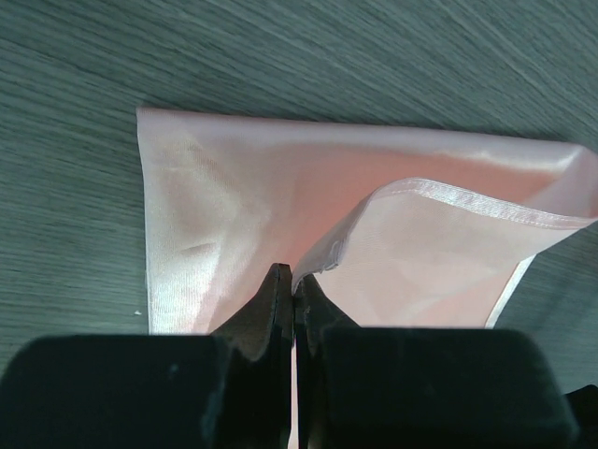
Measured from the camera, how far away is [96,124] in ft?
0.418

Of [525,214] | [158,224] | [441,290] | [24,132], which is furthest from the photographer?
[441,290]

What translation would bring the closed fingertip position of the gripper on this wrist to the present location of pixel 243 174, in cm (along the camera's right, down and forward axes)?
(-2.0, -4.0, 0.5)

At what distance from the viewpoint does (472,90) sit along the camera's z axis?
180 millimetres

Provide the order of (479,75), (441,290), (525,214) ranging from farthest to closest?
(441,290), (525,214), (479,75)

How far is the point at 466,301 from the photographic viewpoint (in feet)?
0.842

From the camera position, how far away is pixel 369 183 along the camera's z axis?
7.09 inches

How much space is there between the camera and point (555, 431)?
2.9 cm

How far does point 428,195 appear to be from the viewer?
19.0 cm

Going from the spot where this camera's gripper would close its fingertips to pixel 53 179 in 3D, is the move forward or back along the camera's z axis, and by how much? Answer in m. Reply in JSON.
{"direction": "back", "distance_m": 0.019}

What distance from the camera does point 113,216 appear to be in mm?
143

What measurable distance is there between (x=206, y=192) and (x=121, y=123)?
40mm

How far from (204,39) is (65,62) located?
45mm

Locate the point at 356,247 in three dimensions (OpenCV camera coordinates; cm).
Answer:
(3.0, 1.1, 19.5)

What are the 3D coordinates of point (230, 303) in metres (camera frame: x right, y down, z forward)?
(-0.034, 0.038, 0.181)

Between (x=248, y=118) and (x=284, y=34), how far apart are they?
0.034 meters

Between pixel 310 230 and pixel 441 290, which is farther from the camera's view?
pixel 441 290

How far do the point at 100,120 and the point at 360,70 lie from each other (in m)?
0.103

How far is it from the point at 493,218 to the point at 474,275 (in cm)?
5.0

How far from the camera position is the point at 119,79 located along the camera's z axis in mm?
124

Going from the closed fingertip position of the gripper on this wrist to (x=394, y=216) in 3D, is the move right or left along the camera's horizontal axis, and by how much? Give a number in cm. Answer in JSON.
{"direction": "right", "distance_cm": 5.3}

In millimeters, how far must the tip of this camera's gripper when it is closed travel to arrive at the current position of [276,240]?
30

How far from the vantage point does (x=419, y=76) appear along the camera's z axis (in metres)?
0.165

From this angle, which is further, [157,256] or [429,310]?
[429,310]

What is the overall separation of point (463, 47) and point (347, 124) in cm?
6.6

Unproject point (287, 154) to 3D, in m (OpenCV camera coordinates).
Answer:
(-0.005, -0.031, 0.158)

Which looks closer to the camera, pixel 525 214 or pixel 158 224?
pixel 158 224
